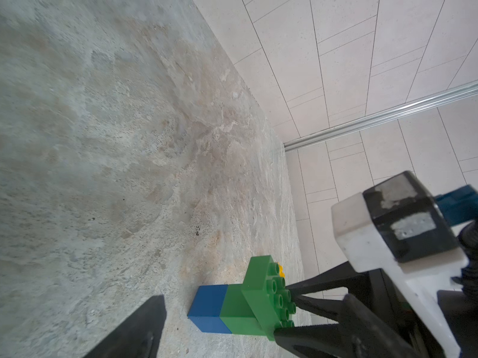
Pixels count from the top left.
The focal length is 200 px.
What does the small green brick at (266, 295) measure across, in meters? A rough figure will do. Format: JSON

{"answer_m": 0.03}

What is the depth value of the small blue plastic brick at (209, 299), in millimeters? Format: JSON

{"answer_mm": 199}

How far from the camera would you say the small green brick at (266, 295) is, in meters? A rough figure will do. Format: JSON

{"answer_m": 0.14}

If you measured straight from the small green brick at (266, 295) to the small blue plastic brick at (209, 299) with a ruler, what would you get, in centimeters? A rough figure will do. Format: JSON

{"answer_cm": 8}

